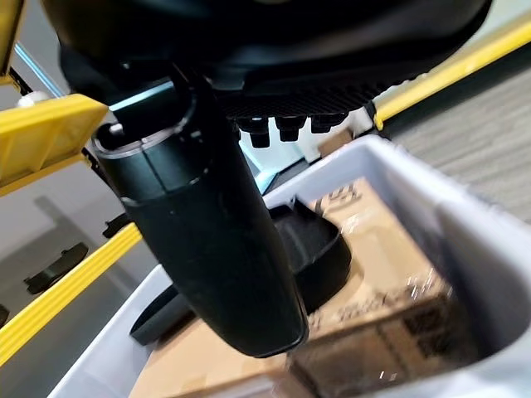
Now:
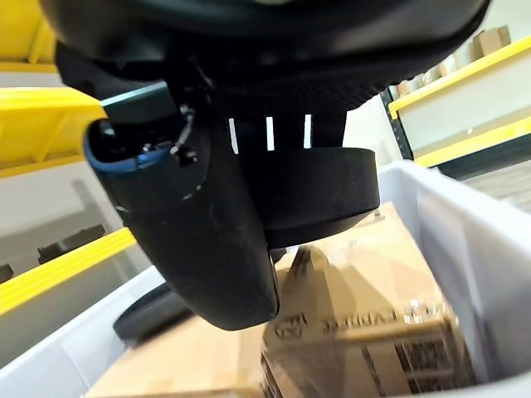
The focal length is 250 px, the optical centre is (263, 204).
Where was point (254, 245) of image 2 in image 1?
on the gripper
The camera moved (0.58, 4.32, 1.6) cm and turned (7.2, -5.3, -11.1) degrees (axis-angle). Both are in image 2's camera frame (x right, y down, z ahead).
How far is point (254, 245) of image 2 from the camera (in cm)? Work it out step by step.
Same point in image 1: it moves with the camera, so can't triangulate
Depth by eye ≈ 7.4 cm
